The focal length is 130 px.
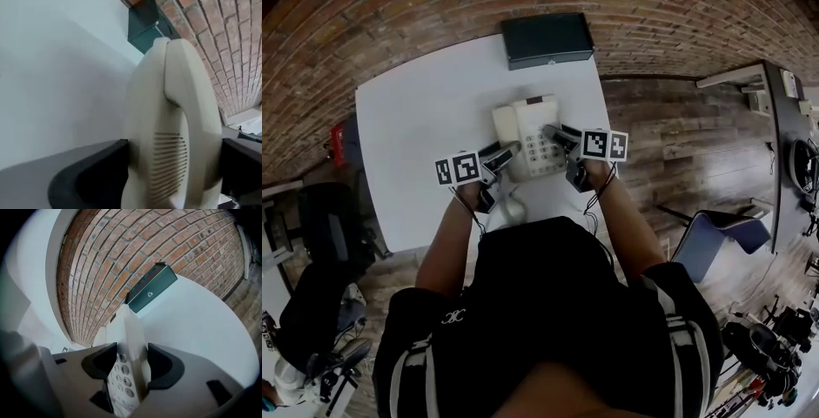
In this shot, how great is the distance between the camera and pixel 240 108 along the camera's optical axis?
1.703 metres

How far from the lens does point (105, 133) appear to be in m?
0.173

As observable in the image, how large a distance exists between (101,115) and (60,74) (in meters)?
0.067

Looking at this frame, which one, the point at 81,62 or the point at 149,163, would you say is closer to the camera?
the point at 149,163

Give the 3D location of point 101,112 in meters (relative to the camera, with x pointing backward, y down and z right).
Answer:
(-0.178, 0.010, -0.038)

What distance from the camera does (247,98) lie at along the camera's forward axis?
4.051 ft

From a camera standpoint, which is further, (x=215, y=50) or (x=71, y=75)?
(x=215, y=50)

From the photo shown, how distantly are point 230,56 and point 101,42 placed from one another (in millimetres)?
644

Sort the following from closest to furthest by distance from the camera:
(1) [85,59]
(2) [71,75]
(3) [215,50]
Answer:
(2) [71,75] → (1) [85,59] → (3) [215,50]

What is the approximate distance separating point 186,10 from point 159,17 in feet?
0.591

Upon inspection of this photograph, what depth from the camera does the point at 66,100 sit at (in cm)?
14.8

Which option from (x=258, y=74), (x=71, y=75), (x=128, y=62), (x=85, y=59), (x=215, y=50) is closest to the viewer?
(x=71, y=75)

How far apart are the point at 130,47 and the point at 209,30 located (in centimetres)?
33.6

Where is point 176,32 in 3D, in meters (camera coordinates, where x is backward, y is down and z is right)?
(-0.378, -0.238, 0.141)

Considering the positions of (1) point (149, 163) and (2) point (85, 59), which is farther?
(2) point (85, 59)

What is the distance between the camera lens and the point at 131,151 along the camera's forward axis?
0.302 ft

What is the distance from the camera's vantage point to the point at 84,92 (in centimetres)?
16.7

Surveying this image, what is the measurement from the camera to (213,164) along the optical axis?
6.6 centimetres

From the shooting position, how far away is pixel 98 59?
19.7 centimetres

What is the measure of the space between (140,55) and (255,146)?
0.282 m

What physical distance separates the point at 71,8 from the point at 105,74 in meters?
0.118

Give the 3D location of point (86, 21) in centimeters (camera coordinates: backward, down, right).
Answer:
(-19.6, -12.9, -8.1)

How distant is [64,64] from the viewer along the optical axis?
0.156m
